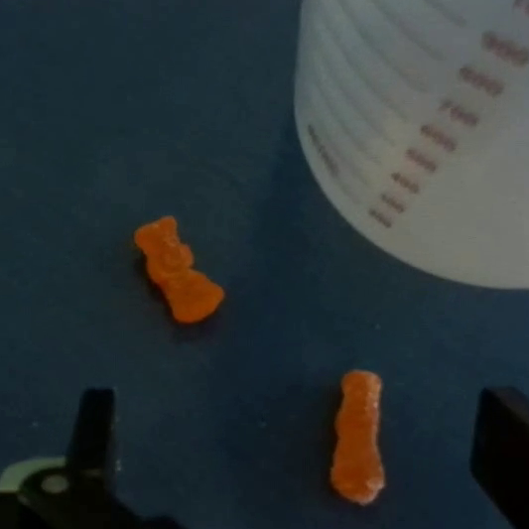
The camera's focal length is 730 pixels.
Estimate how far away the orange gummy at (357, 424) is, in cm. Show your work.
Actual size ≈ 3.2 cm
Edge pixels: (357, 370), (357, 503)
Size in pixels = 503 - 370 = 133 px
Distance from the camera = focal length × actual size / size in pixels = 730 × 3.2 / 133 = 17.6 cm
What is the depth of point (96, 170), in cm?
19.7
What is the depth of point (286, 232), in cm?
19.2
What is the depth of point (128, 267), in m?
0.19
